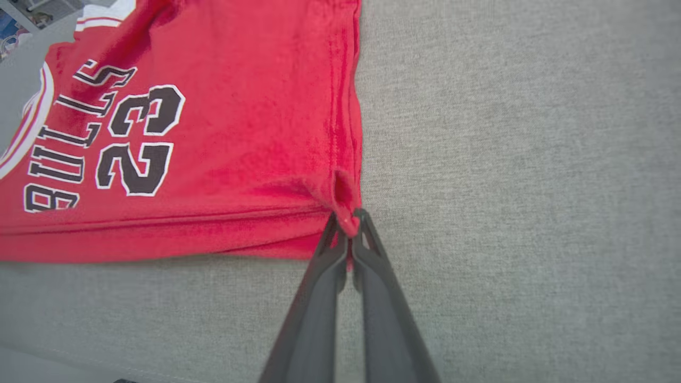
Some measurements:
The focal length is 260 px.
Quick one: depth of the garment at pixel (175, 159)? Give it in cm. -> Approximately 19.5 cm
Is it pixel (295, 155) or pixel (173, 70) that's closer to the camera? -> Pixel (295, 155)
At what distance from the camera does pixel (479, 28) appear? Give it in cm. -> Approximately 16.7 cm
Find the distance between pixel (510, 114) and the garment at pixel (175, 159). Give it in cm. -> Approximately 22.6 cm
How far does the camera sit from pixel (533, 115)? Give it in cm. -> Approximately 14.3 cm
